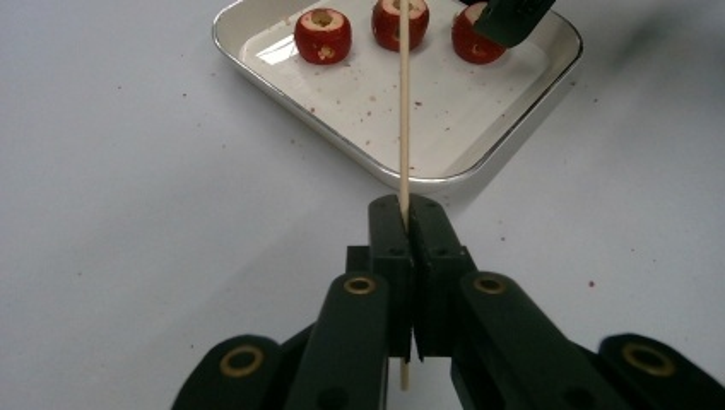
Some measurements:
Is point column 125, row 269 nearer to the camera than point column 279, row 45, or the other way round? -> point column 125, row 269
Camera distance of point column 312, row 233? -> around 147 mm
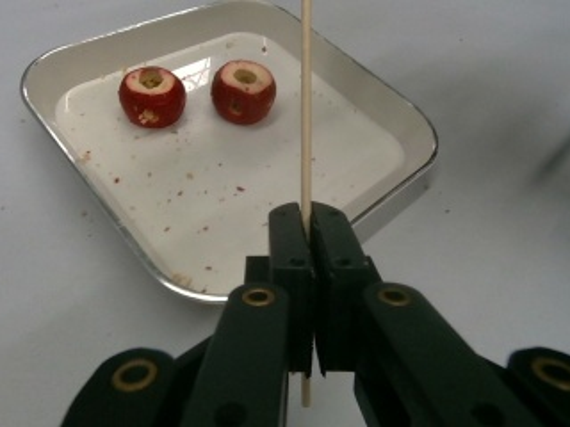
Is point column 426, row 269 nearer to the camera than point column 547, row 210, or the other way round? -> point column 426, row 269
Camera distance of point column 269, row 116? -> around 197 mm
